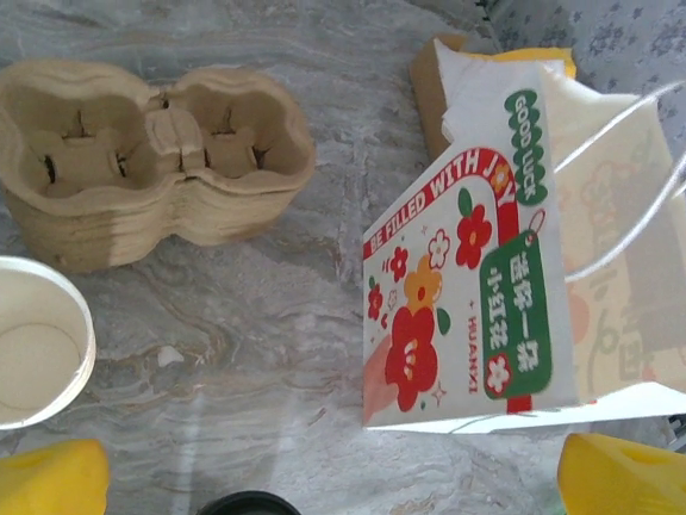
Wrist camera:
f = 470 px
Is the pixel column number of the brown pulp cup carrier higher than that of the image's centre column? No
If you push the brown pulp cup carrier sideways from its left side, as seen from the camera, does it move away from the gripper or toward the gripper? Toward the gripper
